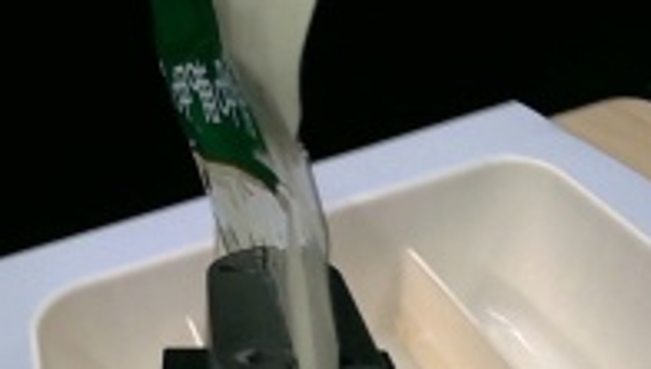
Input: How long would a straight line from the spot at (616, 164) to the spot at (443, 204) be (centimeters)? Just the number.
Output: 19.9
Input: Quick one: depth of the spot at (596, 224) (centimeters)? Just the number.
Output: 32.2
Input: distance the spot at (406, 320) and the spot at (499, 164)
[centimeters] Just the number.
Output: 8.6
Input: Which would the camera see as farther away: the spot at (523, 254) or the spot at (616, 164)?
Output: spot at (616, 164)
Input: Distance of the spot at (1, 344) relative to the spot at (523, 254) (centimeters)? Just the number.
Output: 28.6
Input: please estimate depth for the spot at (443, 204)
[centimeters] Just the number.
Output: 34.7
